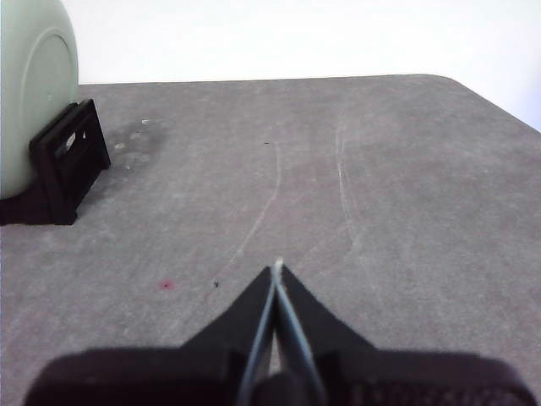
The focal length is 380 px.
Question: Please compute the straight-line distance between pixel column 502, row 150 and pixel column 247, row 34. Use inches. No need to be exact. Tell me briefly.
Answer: About 18 inches apart.

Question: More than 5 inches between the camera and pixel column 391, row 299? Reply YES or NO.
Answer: YES

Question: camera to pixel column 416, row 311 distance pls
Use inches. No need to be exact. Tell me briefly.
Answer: It's about 10 inches away.

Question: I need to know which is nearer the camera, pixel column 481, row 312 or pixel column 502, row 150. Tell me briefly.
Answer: Pixel column 481, row 312 is in front.

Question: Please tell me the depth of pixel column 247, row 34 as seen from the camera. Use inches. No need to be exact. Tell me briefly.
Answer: About 27 inches from the camera.

